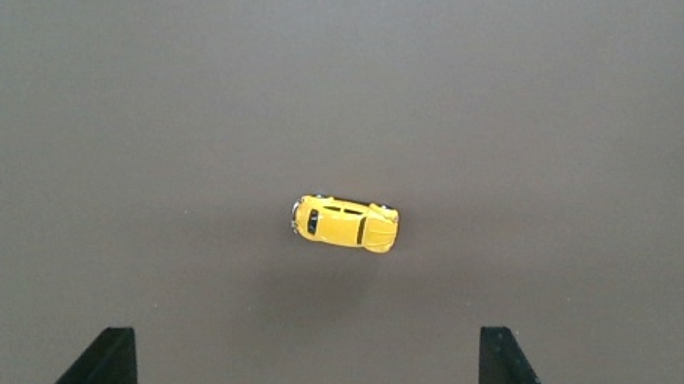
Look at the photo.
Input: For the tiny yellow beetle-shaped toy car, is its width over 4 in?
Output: No.
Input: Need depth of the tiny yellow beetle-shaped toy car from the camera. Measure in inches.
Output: ~23.2 in.
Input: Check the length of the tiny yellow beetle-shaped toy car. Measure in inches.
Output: ~4.3 in.
